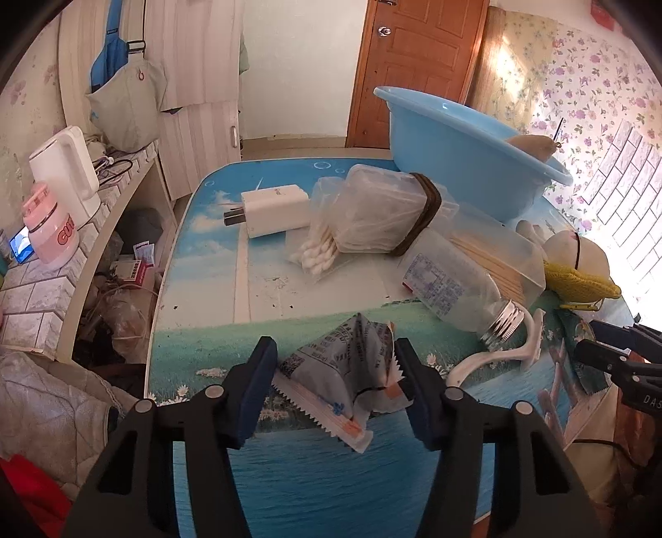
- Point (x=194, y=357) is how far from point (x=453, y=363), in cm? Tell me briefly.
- The distance from point (x=453, y=363) to point (x=194, y=357) is 14.6 centimetres.
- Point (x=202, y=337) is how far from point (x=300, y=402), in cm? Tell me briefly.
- The distance from point (x=300, y=402) to point (x=202, y=337) is 7.0 centimetres.
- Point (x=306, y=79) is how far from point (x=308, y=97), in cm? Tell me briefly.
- The distance from point (x=308, y=97) to point (x=306, y=79) is 12.6 centimetres.
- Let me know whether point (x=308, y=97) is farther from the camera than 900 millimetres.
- yes
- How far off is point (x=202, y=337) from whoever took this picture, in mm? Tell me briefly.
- Relative to the camera, point (x=202, y=337) sits at a depth of 128 millimetres.
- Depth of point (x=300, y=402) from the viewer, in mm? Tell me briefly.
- From the viewpoint of this photo, point (x=300, y=402) is 96 millimetres away.
